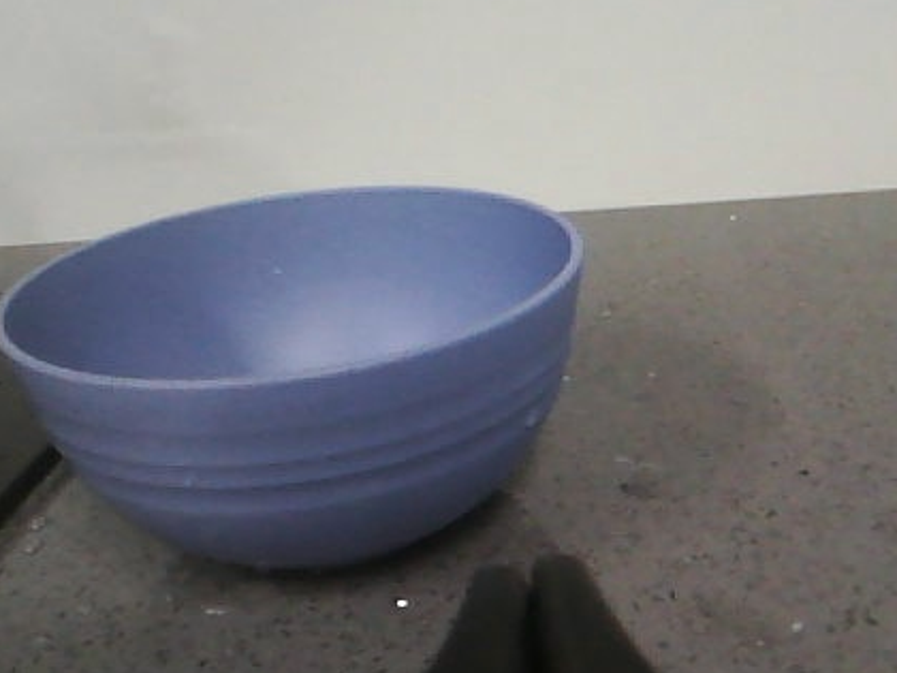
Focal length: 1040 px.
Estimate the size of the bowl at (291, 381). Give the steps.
Physical size ≈ 12.1 cm
Edge pixels: (39, 414), (569, 348)
Size in the image = √((569 - 39)² + (414 - 348)²) = 534 px
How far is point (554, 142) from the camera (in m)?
0.57
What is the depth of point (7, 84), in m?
0.56
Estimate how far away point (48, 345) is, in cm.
28.1
